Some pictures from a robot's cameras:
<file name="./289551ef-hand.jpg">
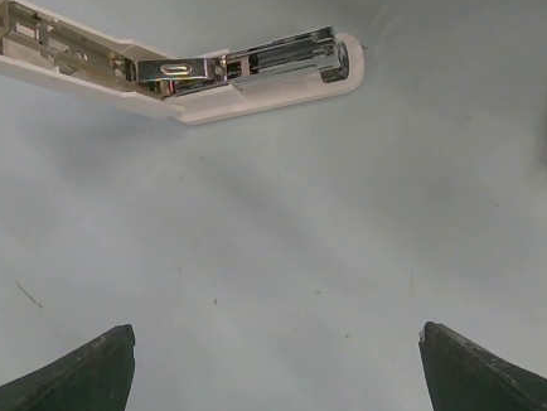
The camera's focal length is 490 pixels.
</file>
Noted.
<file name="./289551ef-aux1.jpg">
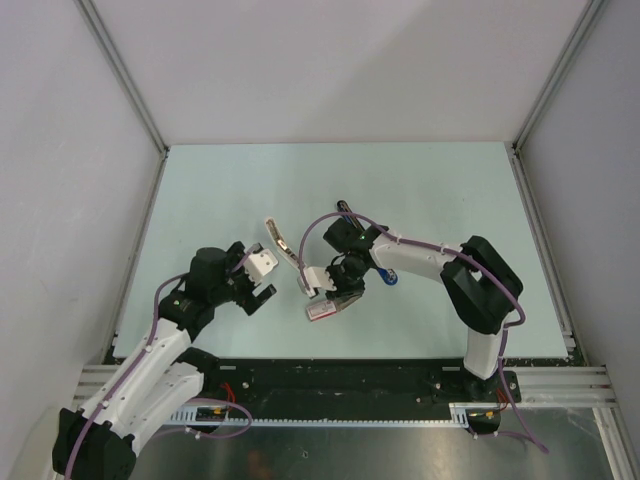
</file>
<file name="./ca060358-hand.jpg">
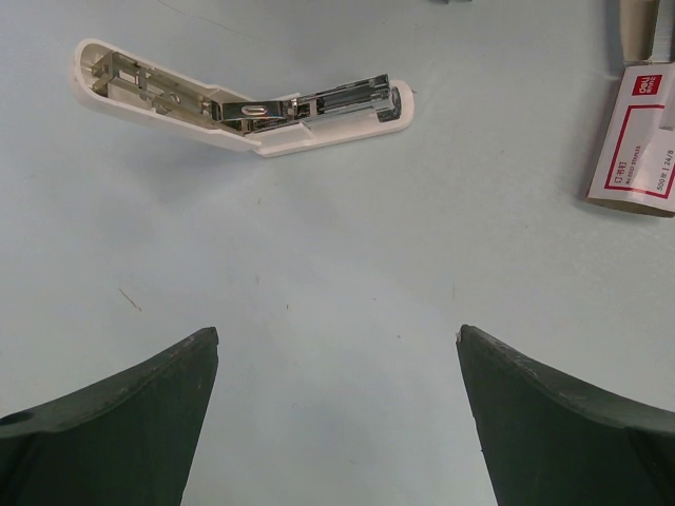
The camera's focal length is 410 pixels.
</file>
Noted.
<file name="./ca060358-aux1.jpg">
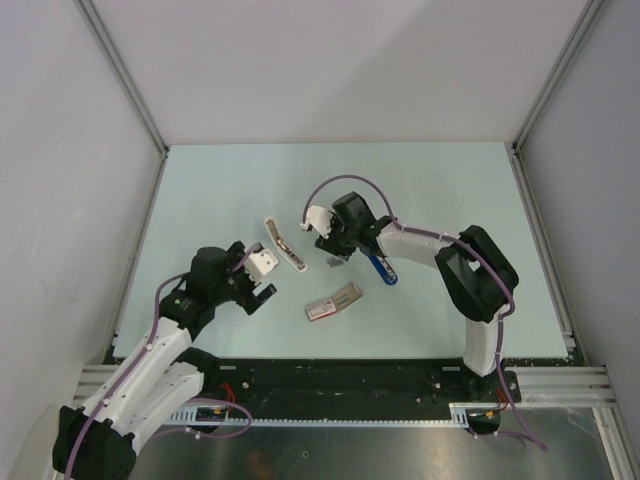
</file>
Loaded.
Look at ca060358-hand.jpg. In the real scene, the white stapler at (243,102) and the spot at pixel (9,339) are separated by 0.275 m, point to point.
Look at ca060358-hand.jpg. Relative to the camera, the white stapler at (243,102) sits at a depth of 0.239 m.
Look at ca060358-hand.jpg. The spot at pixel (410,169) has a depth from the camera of 0.243 m.
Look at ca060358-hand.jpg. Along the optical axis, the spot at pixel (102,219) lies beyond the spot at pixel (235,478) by 0.047 m.
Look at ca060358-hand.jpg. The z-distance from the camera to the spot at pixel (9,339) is 0.327 m.
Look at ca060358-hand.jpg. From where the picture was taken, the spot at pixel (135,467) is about 0.089 m away.
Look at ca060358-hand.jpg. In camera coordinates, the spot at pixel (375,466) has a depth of 0.237 m.
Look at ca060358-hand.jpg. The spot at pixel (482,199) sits 0.230 m from the camera.
